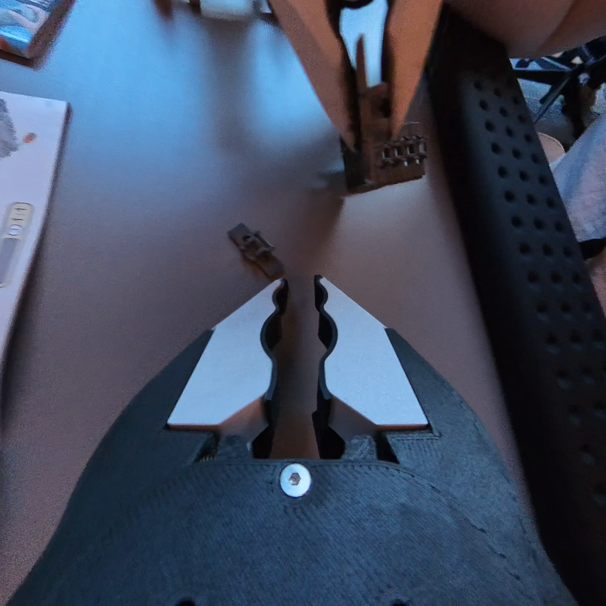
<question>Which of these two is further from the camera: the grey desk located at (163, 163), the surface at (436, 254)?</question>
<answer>The surface at (436, 254)</answer>
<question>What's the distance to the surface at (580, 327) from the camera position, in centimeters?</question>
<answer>Roughly 17.7 cm</answer>
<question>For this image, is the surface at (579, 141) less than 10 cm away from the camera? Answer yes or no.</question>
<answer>No</answer>
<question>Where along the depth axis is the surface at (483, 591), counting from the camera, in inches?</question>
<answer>Roughly 1.5 in</answer>
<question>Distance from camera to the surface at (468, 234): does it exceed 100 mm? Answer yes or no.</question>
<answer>Yes</answer>
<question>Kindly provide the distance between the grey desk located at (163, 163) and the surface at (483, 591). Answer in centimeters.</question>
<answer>Roughly 20.8 cm</answer>
